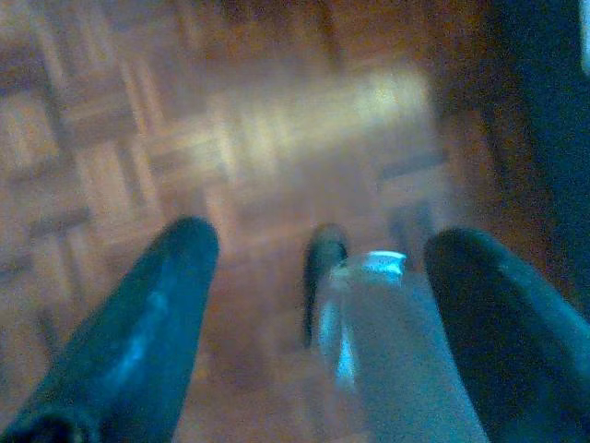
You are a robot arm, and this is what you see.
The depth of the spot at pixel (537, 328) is 0.060 m.
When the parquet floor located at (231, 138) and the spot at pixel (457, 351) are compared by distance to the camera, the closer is the spot at pixel (457, 351).
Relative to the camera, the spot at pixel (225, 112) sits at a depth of 0.654 m.
